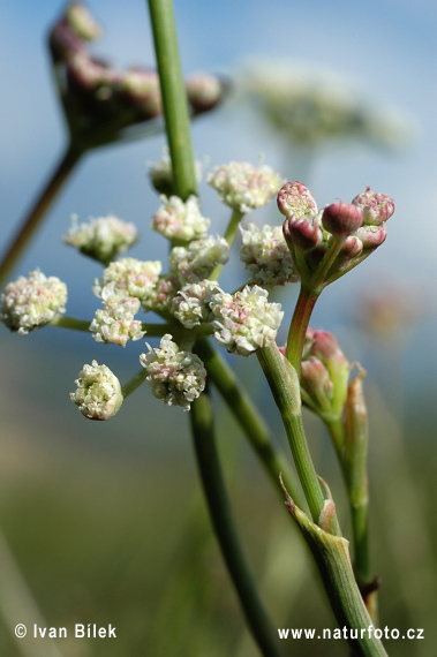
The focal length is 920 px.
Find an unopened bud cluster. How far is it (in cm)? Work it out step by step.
Location: (331, 232)
Endpoints: (286, 240), (391, 214)
Span in pixels = √((391 - 286)² + (240 - 214)²) = 108 px
True span ≈ 1.2 cm
Distance = focal length · true span / span in pixels = 920 · 1.2 / 108 = 10.2 cm
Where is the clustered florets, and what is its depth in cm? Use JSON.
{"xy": [174, 374], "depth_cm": 10.8}
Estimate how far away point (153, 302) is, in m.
0.117
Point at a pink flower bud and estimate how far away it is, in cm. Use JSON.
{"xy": [374, 206], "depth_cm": 10.8}
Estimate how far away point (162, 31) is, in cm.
11.9
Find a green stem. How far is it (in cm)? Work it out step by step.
Location: (292, 424)
Endpoints: (271, 346), (336, 533)
Span in pixels = √((336 - 271)² + (533 - 346)²) = 198 px
True span ≈ 2.2 cm
Distance = focal length · true span / span in pixels = 920 · 2.2 / 198 = 10.2 cm
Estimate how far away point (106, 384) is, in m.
0.110
